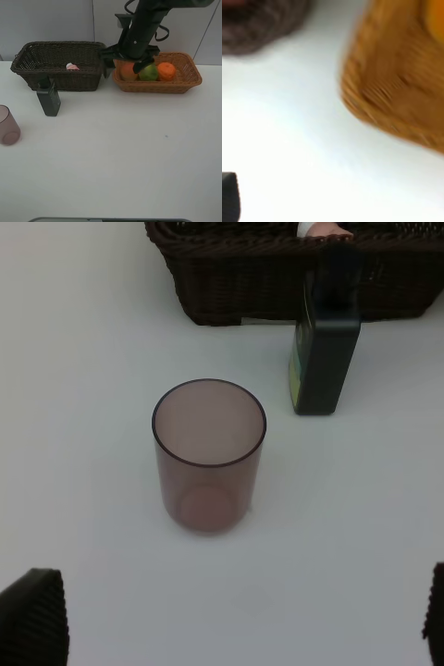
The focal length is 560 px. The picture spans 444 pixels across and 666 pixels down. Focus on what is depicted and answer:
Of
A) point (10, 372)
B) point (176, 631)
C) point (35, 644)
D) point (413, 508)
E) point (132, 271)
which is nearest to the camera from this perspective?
point (35, 644)

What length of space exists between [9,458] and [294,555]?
0.754ft

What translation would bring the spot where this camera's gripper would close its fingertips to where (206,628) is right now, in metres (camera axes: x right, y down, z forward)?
(-0.015, 0.088, 0.238)

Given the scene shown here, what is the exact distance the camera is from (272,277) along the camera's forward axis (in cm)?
48.1

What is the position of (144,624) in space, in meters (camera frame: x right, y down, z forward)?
(-0.049, 0.116, 0.361)

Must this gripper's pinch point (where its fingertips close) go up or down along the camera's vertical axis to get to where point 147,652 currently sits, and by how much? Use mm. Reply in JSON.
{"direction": "down", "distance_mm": 99}

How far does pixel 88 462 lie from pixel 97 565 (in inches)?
3.54

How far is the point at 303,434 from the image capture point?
46.6 centimetres

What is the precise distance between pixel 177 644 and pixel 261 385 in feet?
0.784

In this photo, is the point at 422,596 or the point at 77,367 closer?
the point at 422,596

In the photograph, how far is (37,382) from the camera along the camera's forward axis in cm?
49.1

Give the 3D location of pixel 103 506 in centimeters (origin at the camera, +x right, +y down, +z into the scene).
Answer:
(-8.8, 4.6, 41.5)

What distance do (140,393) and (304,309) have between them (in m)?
0.162

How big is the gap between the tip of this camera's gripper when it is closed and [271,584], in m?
0.267

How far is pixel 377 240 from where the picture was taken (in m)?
0.448

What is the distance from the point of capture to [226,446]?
40.5 centimetres

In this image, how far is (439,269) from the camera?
1.595 feet

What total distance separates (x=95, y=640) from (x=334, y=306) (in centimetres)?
27.1

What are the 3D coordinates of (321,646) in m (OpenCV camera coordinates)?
(0.063, 0.128, 0.357)

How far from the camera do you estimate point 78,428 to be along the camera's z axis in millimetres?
462

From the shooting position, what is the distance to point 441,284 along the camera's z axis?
1.665 ft

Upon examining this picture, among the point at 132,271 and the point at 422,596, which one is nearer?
the point at 422,596

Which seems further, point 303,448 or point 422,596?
point 303,448

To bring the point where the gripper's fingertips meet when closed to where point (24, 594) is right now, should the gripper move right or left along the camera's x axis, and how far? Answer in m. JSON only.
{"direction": "left", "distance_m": 0.042}

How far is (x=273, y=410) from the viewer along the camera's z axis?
1.579 feet

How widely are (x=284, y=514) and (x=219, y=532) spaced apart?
0.051 metres

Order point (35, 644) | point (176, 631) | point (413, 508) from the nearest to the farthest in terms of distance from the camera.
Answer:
point (35, 644)
point (176, 631)
point (413, 508)
